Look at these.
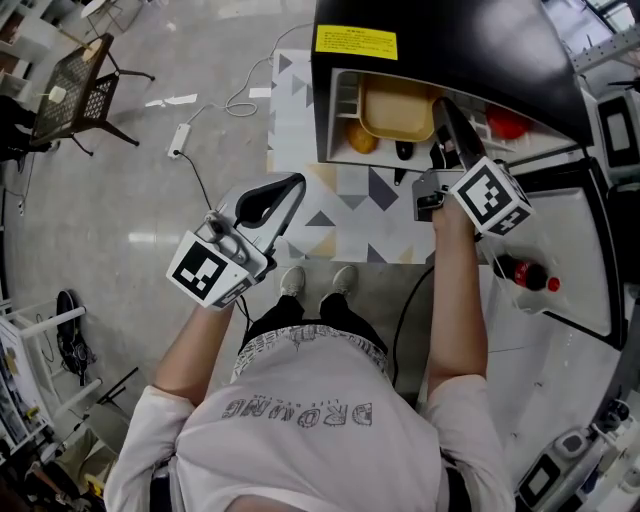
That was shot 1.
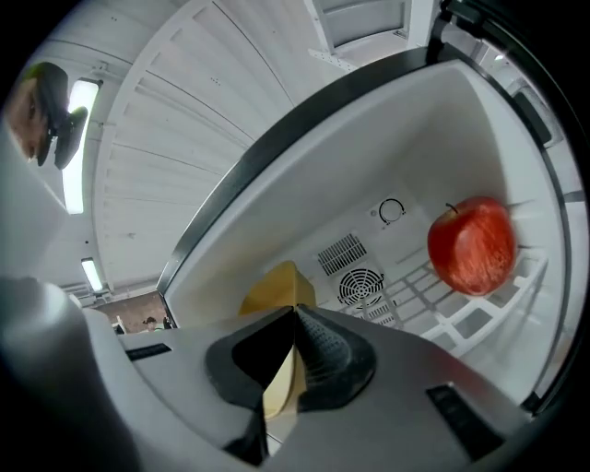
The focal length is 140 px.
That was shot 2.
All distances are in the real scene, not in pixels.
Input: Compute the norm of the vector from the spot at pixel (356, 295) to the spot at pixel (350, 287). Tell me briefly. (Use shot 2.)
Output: 0.02 metres
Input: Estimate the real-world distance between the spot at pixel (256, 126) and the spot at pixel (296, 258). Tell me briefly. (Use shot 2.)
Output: Straight line: 2.00 metres.
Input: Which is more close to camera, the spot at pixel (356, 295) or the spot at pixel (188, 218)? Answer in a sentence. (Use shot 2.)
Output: Pretty sure it's the spot at pixel (356, 295).
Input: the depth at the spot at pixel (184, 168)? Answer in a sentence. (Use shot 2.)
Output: That's 1.40 metres.
